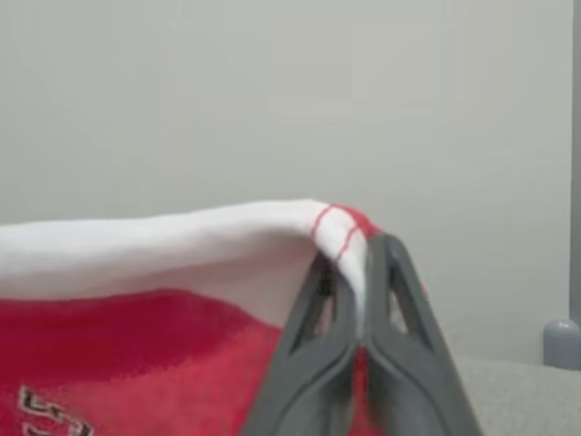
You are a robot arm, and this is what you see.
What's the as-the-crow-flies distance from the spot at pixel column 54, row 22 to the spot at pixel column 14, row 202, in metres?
0.298 m or so.
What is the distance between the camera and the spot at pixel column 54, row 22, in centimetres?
82.4 cm, roughly.
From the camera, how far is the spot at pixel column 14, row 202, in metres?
That's 0.978 m.
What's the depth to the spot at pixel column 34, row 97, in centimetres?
That's 88.7 cm.
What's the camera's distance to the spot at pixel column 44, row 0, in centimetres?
I'd estimate 82.0 cm.
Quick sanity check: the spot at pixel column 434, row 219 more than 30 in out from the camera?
no
